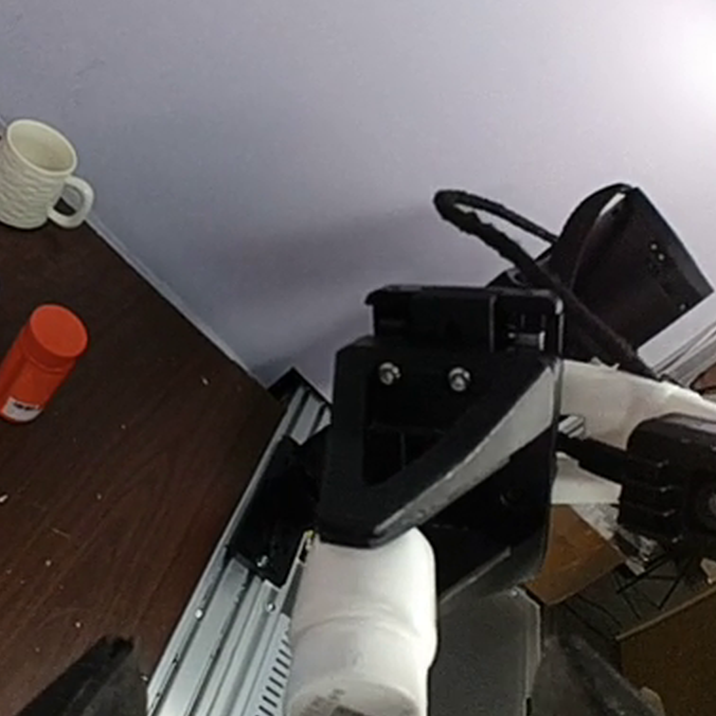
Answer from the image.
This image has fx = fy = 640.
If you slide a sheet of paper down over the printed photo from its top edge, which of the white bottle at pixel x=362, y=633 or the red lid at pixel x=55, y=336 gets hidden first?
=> The red lid
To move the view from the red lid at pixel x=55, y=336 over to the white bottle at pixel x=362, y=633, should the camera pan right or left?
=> Right
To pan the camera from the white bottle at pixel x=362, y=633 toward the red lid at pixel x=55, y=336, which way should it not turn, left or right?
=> Right
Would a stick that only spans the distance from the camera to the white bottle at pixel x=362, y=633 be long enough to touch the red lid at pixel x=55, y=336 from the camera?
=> No
